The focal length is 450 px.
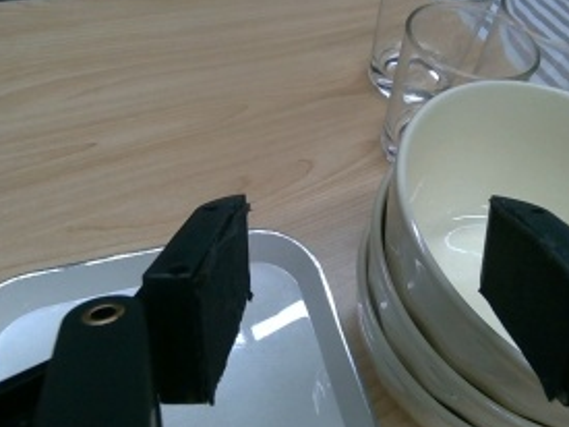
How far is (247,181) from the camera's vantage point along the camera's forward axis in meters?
0.270

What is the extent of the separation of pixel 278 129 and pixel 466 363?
21.1 centimetres

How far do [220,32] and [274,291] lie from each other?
236 mm

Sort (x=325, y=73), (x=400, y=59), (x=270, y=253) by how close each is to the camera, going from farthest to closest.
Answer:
(x=325, y=73) > (x=400, y=59) > (x=270, y=253)

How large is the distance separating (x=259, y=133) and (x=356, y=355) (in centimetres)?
15.5

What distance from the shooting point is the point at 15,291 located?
0.198m

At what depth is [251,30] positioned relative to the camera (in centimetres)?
36.7

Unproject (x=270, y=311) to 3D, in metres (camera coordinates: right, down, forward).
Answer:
(-0.006, 0.046, 0.213)

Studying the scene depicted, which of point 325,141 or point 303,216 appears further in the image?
point 325,141

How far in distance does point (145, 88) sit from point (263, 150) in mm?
98

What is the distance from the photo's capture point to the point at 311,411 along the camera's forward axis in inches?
7.33

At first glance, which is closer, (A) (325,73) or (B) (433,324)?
(B) (433,324)

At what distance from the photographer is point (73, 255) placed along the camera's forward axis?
233 mm

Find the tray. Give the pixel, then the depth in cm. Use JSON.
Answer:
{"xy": [298, 367], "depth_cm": 19.7}

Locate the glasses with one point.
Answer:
(462,52)

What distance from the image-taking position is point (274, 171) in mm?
276

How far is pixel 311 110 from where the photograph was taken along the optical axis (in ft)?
1.022

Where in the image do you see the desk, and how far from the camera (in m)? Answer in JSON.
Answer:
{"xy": [92, 110], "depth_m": 0.297}

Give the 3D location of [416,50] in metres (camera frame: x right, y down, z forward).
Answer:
(0.067, -0.083, 0.221)

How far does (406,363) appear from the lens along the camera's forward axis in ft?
0.452
